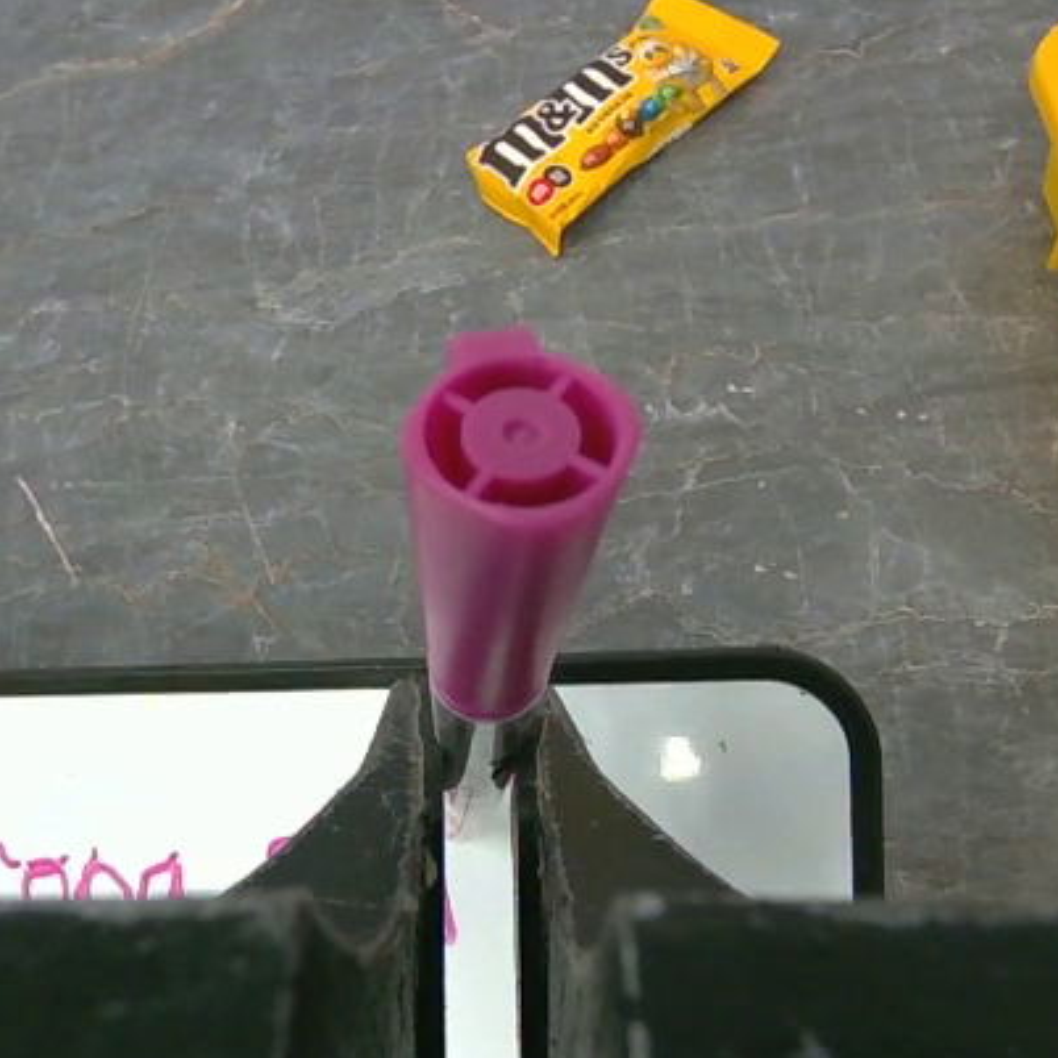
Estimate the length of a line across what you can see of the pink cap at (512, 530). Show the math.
Physical size ≈ 1.3 cm
Opposite edges: (408, 490), (590, 560)
Apparent size = √((590 - 408)² + (560 - 490)²) = 195 px
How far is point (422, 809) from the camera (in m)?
0.103
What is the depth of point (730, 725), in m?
0.194
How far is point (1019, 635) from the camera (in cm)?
32.4
